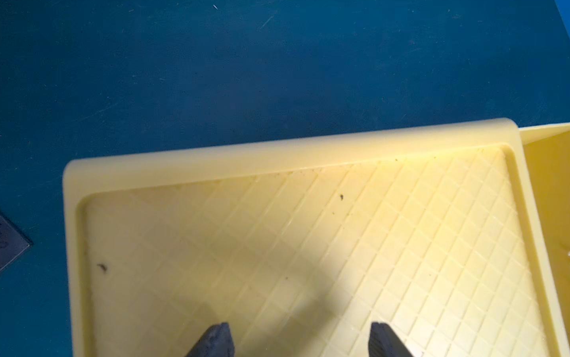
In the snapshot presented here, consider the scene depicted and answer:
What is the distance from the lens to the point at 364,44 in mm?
370

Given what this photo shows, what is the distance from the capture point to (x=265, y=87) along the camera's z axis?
0.341 metres

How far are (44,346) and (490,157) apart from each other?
407 mm

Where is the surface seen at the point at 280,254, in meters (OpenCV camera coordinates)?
(-0.002, 0.028, 0.107)

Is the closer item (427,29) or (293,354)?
(293,354)

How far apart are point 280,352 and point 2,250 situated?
328 mm

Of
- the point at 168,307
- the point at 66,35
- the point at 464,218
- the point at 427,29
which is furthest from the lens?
the point at 427,29

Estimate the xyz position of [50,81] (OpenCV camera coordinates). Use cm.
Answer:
(-25.5, -10.0, 30.5)

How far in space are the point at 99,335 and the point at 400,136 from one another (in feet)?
0.451

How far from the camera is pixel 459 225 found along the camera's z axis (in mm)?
125

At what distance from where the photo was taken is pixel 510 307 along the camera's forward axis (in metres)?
0.124

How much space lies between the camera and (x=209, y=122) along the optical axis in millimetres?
326

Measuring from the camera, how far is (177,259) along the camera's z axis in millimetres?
102

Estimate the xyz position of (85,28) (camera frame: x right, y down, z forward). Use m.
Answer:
(-0.227, -0.162, 0.315)

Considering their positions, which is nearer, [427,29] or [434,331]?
[434,331]

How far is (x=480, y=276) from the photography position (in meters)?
0.123

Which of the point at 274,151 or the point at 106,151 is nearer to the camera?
the point at 274,151

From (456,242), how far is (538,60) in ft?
1.681

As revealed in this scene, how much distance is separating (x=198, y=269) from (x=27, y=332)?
300 mm

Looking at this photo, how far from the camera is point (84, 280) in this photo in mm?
96

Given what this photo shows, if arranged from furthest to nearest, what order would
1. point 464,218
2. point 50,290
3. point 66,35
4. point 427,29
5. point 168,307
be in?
point 427,29 > point 66,35 > point 50,290 > point 464,218 > point 168,307

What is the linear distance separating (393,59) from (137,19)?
13.39 inches

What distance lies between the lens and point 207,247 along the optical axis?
4.08 inches
